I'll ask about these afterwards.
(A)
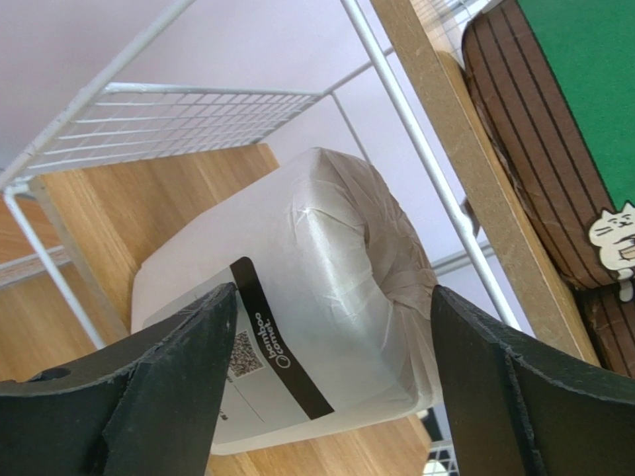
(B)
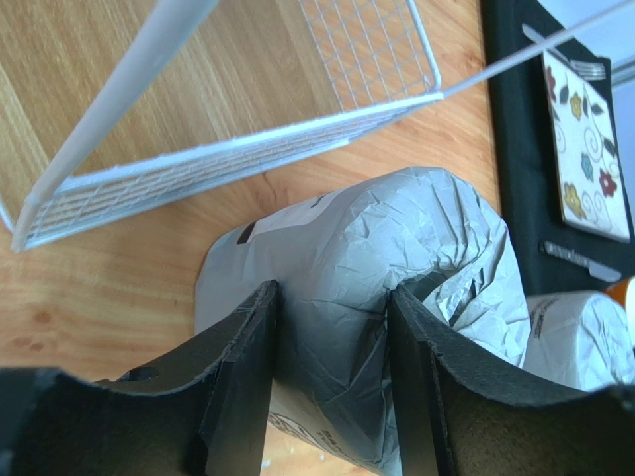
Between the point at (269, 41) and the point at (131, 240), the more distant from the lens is the point at (269, 41).
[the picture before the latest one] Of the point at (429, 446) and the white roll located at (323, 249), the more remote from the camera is the point at (429, 446).
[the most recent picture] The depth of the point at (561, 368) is 8 in.
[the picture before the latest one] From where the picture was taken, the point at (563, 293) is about 5 in away.
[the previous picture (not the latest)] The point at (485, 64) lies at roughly 5 in from the camera.
